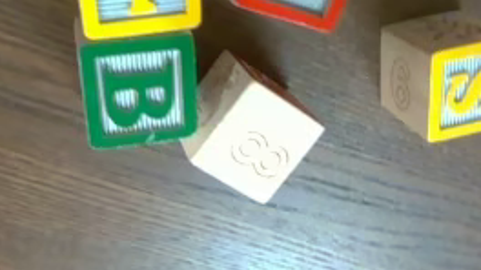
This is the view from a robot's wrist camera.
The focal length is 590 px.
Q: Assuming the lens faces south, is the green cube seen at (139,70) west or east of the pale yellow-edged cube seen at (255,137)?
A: east
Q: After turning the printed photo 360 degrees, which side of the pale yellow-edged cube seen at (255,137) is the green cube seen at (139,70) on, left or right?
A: left
